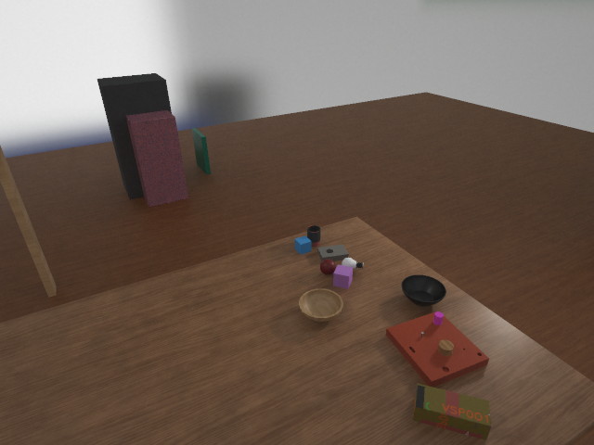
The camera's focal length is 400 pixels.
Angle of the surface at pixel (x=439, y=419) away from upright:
0 degrees
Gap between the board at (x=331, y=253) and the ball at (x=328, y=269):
3 centimetres
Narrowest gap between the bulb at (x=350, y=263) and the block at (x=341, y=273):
2 centimetres
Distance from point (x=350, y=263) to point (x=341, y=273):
6 centimetres
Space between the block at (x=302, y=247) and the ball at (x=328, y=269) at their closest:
9 centimetres
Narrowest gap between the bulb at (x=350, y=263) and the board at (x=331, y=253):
3 centimetres
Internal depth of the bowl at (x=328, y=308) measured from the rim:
3 centimetres
